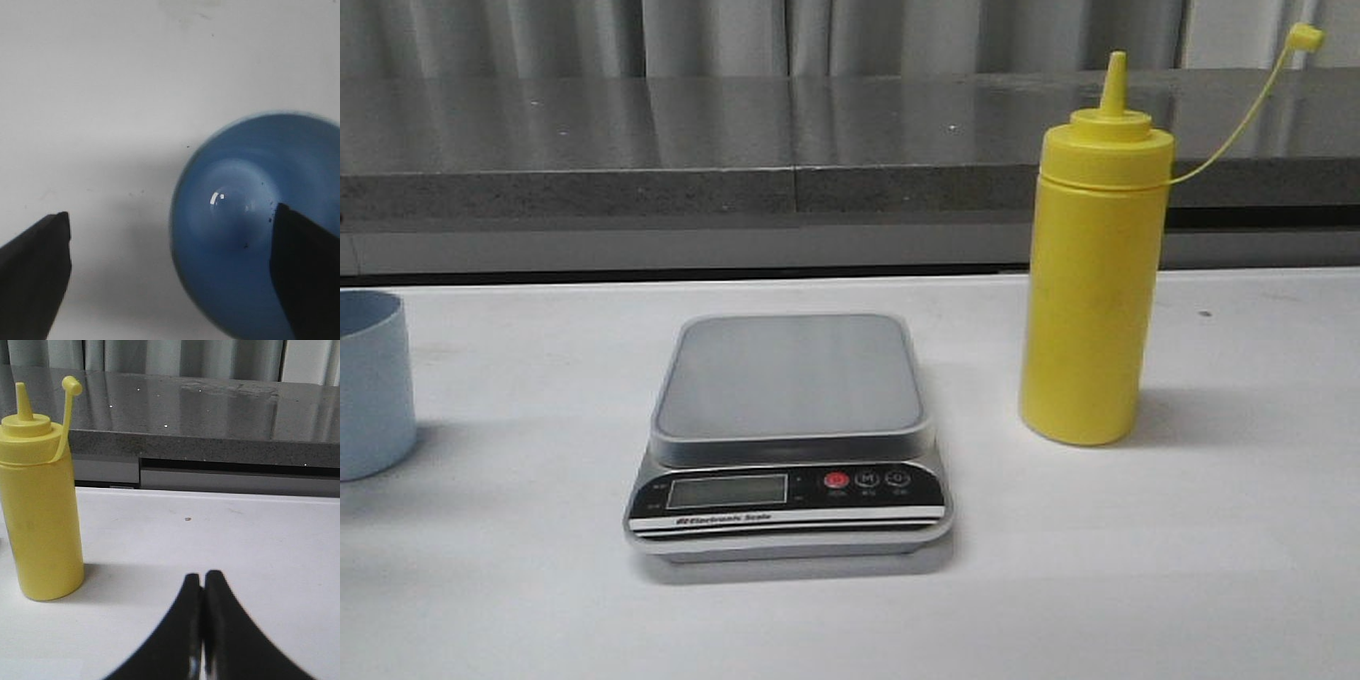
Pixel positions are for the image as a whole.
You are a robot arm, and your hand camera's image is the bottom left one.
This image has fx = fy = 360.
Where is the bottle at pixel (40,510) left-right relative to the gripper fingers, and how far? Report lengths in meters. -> It's 0.145 meters left.
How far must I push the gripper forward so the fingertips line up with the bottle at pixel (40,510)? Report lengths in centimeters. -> About 19.2 centimeters, forward only.
